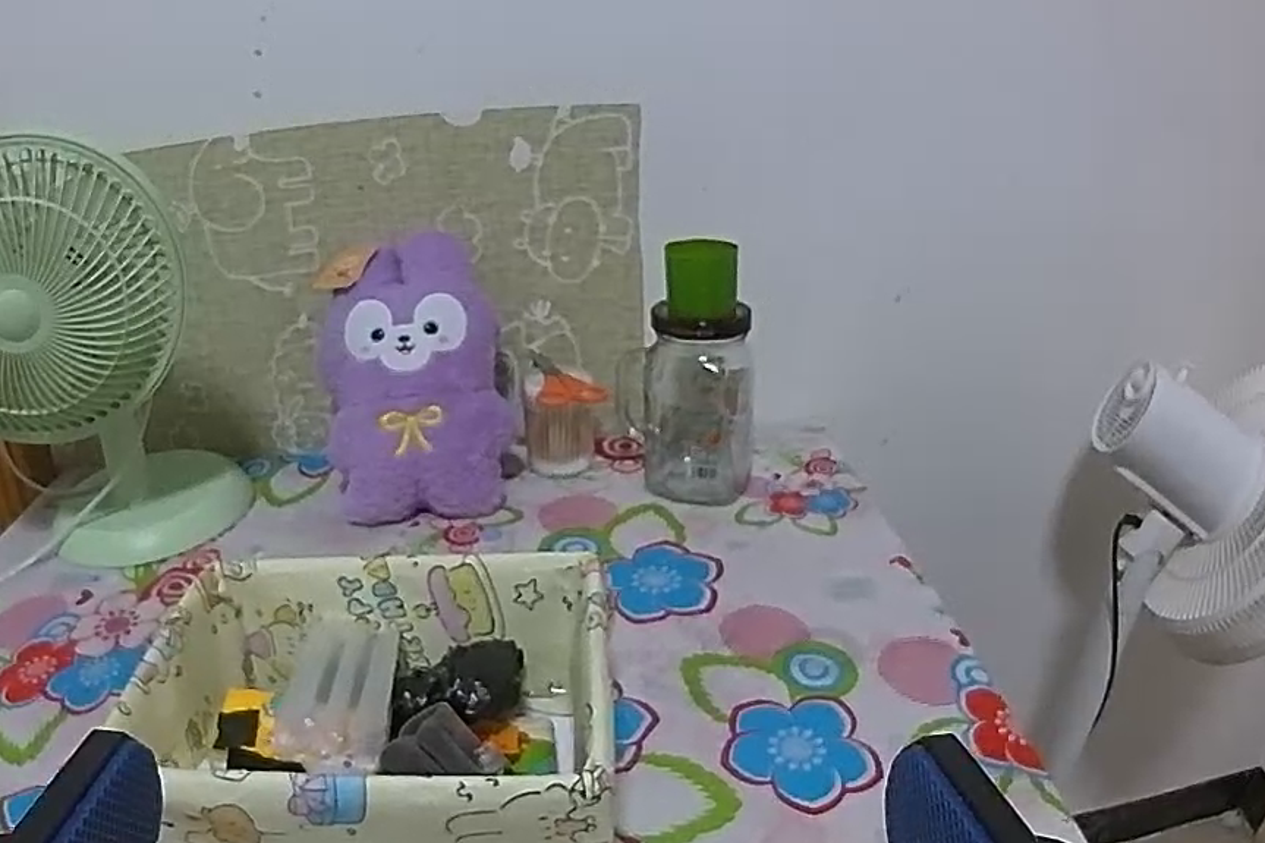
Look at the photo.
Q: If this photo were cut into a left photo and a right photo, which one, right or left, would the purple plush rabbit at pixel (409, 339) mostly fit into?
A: left
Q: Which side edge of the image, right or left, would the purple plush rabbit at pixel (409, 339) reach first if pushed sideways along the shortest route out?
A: left
